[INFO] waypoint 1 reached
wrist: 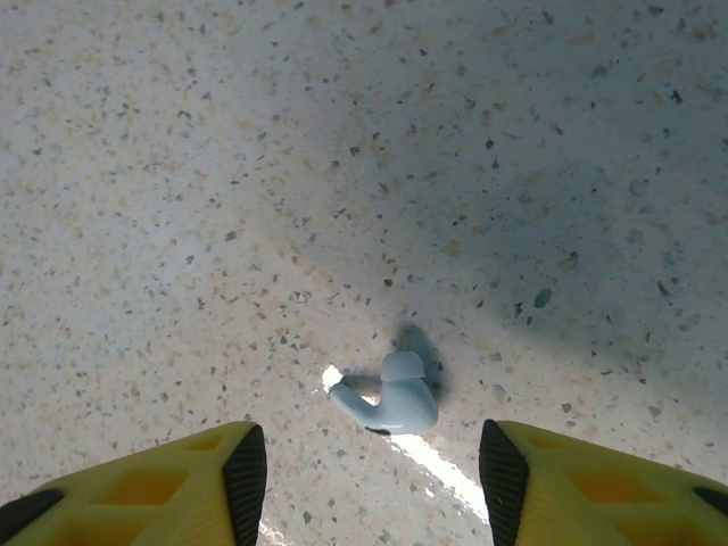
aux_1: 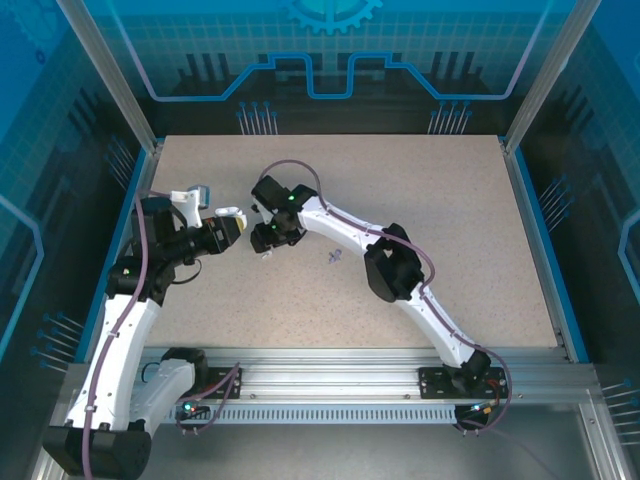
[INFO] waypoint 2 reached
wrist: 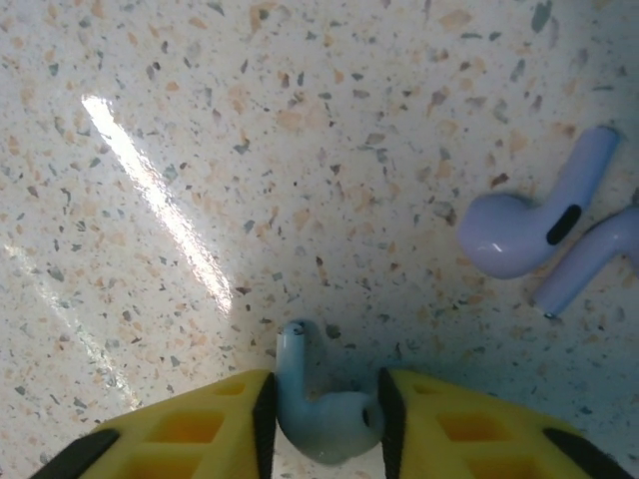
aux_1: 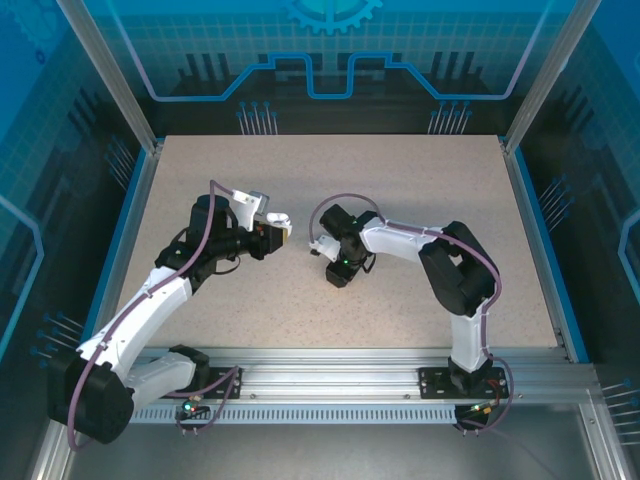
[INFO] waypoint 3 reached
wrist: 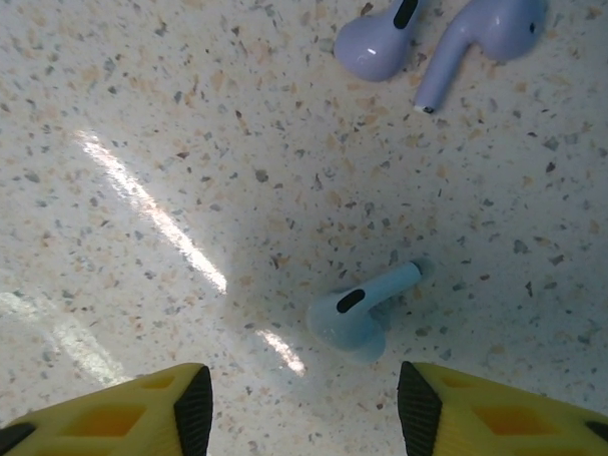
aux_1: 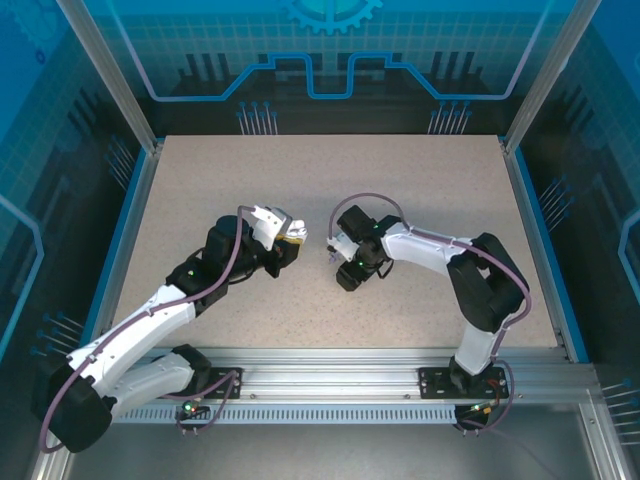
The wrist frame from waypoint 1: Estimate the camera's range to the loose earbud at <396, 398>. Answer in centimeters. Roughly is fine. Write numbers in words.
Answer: Twelve centimetres
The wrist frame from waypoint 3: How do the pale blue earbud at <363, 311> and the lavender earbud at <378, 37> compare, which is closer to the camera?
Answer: The lavender earbud
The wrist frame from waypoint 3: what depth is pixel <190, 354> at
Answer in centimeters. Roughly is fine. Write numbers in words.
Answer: Twelve centimetres
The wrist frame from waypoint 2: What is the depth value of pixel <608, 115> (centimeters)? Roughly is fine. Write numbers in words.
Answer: Seven centimetres
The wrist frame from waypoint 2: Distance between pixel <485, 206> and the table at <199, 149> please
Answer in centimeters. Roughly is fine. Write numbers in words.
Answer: Six centimetres
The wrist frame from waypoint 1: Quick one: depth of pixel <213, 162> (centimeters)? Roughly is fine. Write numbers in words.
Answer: Fourteen centimetres
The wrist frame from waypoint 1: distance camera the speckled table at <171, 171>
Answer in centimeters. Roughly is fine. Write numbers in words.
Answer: Fifteen centimetres
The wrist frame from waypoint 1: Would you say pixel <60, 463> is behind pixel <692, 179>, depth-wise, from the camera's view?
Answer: Yes
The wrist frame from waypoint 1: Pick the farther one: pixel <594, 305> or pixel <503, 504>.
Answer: Pixel <594, 305>
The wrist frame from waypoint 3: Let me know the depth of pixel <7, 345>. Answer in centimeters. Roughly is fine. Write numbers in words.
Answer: Thirteen centimetres
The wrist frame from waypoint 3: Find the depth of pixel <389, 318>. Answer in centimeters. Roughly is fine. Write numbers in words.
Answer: Eleven centimetres
